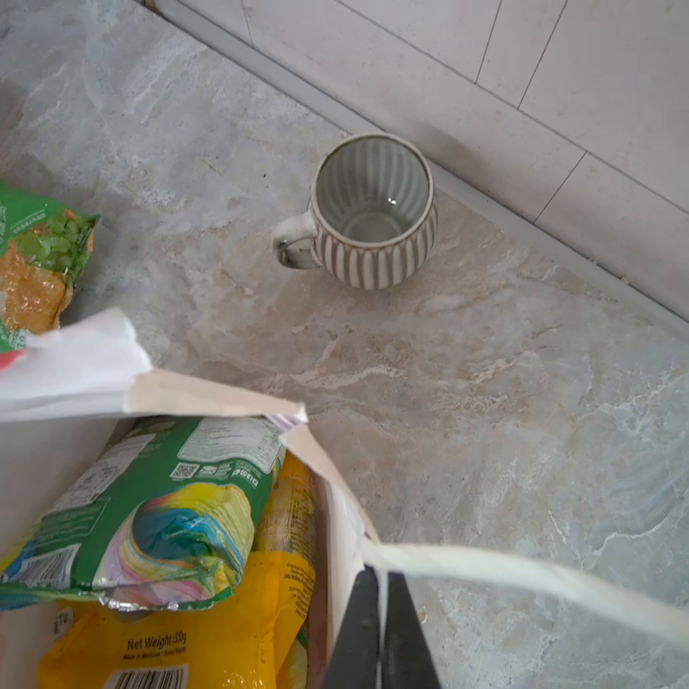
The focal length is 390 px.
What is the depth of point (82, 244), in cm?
31.4
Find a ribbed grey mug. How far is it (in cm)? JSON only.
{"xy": [366, 223], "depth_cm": 32.8}
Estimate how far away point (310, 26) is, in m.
0.339
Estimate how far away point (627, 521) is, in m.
0.317
